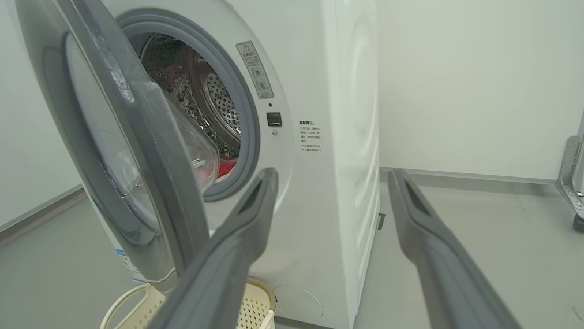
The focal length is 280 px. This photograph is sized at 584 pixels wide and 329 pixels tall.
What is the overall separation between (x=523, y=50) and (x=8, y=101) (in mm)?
1587

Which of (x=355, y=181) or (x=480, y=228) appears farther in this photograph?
(x=480, y=228)

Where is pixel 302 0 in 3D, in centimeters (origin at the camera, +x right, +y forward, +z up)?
(1.2, 31.7, 17.9)

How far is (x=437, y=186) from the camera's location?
3.341ft

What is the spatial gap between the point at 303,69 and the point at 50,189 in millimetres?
1232

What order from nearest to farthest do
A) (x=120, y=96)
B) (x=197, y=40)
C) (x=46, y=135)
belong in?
1. (x=120, y=96)
2. (x=197, y=40)
3. (x=46, y=135)

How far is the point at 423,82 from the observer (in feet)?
2.745

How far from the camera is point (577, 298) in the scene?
537 mm

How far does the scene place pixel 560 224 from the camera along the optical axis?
0.744 m

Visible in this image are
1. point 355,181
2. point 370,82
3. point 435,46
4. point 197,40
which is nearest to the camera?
point 197,40

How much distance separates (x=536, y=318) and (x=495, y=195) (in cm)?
49.3

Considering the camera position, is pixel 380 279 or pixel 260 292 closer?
pixel 260 292

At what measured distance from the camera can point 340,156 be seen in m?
0.399

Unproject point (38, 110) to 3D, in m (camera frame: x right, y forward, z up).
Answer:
(-0.901, 1.091, 0.191)

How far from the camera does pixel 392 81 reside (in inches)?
34.13

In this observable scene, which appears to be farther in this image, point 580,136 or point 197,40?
point 580,136

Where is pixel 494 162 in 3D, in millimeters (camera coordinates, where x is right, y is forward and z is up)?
(658, 861, 7)

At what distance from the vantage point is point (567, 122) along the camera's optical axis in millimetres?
731

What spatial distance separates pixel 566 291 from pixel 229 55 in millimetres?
842

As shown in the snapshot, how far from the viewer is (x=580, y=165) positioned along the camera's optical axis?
2.551 feet

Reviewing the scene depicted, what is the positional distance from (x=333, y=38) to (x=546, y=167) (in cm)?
89.9

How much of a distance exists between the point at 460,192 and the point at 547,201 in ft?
0.886

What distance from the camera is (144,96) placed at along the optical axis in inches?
9.48
